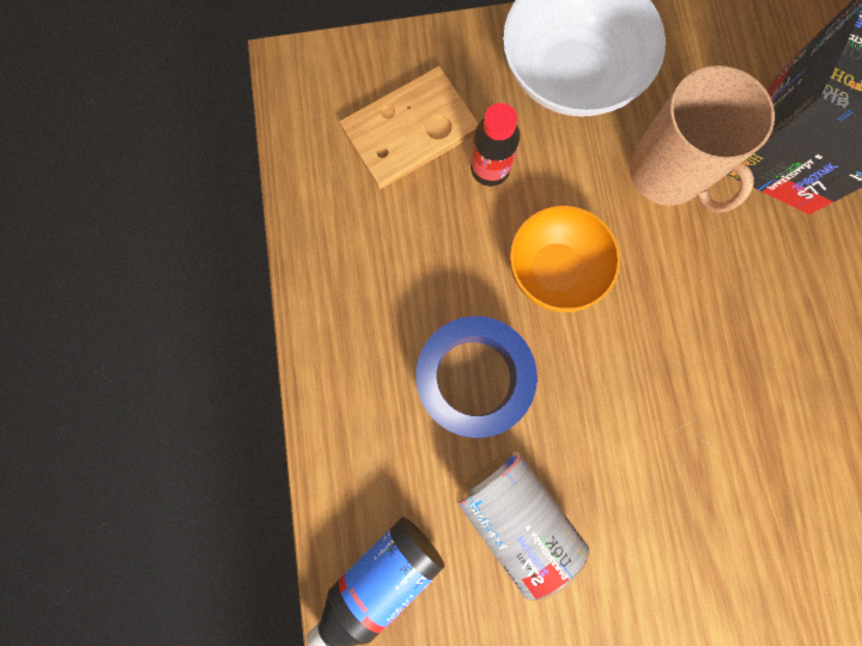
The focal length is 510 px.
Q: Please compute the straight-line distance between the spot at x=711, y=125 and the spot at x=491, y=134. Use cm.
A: 24.1
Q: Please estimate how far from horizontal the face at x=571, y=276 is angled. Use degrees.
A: 1
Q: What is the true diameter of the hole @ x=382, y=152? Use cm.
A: 1.3
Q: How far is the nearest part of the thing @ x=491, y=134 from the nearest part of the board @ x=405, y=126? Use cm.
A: 2.0
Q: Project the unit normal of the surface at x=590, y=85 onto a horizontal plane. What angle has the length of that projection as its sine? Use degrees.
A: 1
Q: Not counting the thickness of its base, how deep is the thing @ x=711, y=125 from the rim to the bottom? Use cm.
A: 10.9
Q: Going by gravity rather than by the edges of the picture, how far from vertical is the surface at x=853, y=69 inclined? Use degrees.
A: 90
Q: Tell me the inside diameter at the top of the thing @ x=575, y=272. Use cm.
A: 10.3
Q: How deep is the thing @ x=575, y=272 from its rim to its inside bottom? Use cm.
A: 3.5
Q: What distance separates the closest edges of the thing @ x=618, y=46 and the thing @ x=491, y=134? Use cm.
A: 4.7
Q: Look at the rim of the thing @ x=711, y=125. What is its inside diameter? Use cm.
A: 8.6
